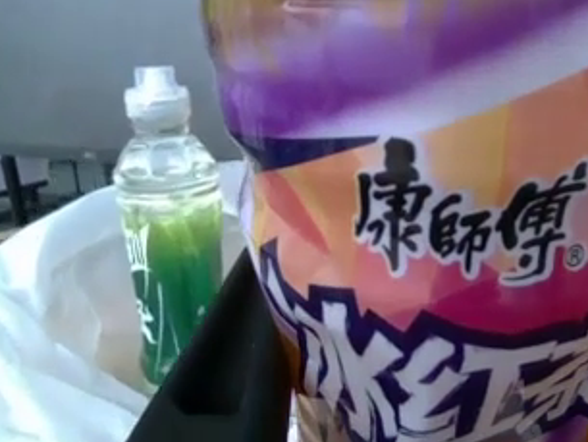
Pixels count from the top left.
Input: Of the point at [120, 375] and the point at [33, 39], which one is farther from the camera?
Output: point at [33, 39]
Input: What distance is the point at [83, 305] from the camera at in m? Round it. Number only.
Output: 0.49
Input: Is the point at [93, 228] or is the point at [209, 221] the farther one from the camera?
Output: point at [93, 228]
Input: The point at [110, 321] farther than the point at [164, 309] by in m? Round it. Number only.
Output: 0.09
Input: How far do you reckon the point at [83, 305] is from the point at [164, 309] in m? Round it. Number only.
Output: 0.11
